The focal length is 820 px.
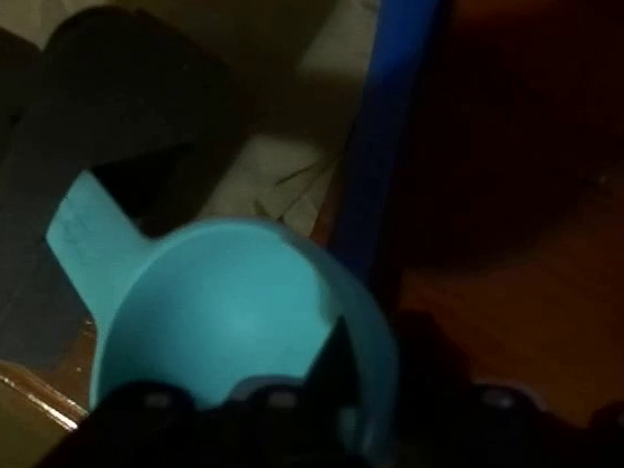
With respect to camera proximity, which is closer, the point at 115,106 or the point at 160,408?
the point at 160,408

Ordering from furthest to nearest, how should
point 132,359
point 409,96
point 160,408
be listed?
point 409,96, point 132,359, point 160,408

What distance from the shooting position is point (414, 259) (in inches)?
10.31

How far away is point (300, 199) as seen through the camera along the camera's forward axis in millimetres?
262

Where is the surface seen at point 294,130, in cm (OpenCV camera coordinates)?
(-0.6, -3.3, 26.1)

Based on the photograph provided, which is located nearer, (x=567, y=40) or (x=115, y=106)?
(x=115, y=106)

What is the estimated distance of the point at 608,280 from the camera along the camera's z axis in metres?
0.259

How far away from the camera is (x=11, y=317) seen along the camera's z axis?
20.9cm

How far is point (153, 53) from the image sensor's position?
0.660ft

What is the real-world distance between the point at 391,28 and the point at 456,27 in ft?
0.070

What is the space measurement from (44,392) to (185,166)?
0.317 feet

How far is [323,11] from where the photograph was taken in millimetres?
258

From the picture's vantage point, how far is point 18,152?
0.636ft

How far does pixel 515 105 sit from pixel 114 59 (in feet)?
0.407

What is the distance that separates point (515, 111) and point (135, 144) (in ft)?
0.391

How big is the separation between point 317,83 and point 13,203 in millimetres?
105

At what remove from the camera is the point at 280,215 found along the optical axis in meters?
0.263

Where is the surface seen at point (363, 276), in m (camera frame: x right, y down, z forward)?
(0.015, 0.013, 0.253)

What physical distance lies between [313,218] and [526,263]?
67mm

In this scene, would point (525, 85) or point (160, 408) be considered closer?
point (160, 408)

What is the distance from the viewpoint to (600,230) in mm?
258

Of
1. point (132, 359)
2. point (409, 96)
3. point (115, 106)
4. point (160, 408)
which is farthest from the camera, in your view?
point (409, 96)

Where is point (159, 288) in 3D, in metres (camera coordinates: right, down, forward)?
(-0.031, 0.011, 0.164)
